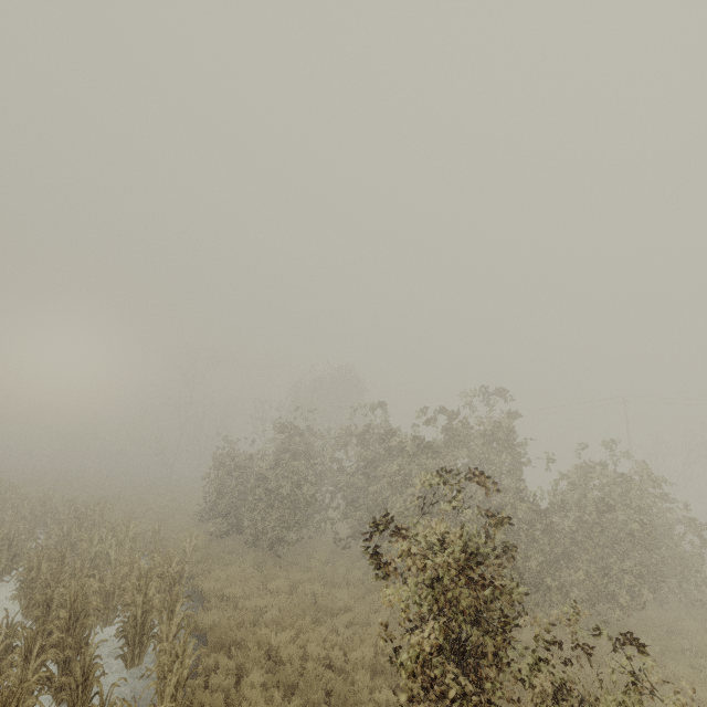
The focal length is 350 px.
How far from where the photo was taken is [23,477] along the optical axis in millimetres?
31609

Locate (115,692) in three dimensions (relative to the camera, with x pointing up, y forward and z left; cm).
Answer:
(-683, 713, 480)

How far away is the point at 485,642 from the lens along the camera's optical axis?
4766 millimetres

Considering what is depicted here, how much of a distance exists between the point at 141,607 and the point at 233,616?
2824 millimetres

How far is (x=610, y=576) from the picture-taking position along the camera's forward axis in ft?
35.2

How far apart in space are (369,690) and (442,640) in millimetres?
4105

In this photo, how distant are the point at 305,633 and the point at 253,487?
25.8 feet

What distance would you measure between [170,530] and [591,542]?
736 inches

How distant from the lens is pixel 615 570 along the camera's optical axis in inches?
411

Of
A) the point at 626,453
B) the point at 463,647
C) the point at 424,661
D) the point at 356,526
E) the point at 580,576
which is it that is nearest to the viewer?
the point at 424,661

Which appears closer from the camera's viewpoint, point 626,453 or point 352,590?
point 352,590

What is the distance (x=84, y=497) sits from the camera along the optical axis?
24625 mm

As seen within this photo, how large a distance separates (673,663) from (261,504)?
13603mm

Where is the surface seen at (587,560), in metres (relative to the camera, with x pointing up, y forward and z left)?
(-6.87, 11.72, -7.75)

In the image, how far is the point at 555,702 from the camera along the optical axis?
13.5ft

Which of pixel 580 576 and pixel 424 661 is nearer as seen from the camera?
pixel 424 661

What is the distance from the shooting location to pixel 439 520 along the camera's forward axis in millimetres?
4855

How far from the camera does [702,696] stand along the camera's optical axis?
24.1 ft

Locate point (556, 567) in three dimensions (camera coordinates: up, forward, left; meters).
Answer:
(-6.74, 11.15, -6.39)

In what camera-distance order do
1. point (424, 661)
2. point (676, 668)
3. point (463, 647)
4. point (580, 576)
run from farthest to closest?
point (580, 576) > point (676, 668) > point (463, 647) > point (424, 661)

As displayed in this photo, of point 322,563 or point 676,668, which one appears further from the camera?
point 322,563
